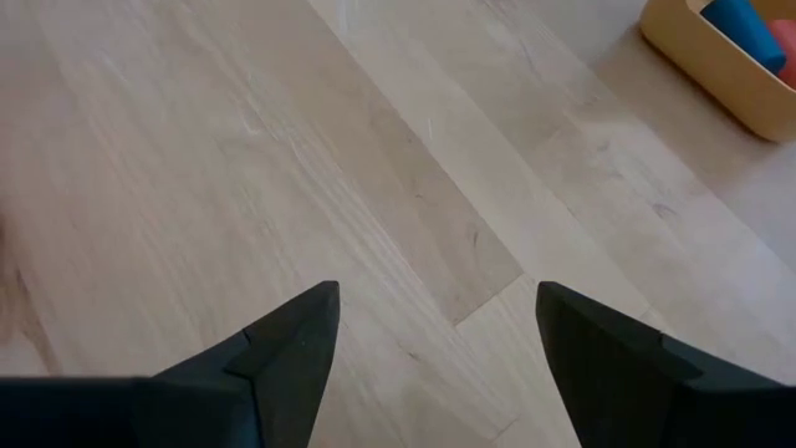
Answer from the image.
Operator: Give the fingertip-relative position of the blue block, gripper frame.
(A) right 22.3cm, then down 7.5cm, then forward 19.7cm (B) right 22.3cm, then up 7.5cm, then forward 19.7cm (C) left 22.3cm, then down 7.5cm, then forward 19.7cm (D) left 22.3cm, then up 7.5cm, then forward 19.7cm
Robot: (B)
